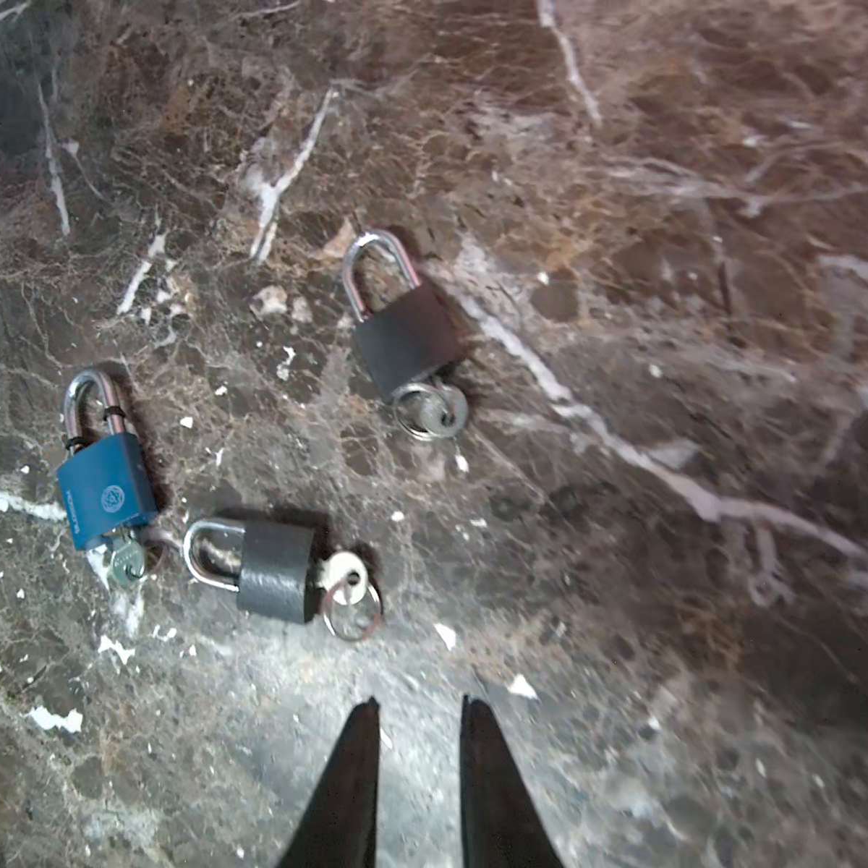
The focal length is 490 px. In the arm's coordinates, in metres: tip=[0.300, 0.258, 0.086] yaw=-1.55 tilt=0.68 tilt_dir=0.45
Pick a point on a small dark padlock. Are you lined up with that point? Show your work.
Small dark padlock: pixel (408, 341)
Spot straight below the gripper: (477, 644)
Gap right in the image ≈ -0.018 m
Gap up in the image ≈ 0.093 m
Image right, in the arm's axes = (cos(yaw), sin(yaw)) = (cos(-1.55), sin(-1.55)) = (0.021, -1.000)
Image up, in the arm's axes = (-sin(yaw), cos(yaw)) = (1.000, 0.021)
Move = gap right × image right + gap up × image up = -0.018 × (0.021, -1.000) + 0.093 × (1.000, 0.021) = (0.093, 0.020) m
New position = tip + move = (0.300, 0.258) + (0.093, 0.020) = (0.393, 0.278) m
Length of the move = √(0.093² + 0.020²) = 0.095 m
Lined up (within 0.02 m)? 0.095 ≥ 0.02, so no
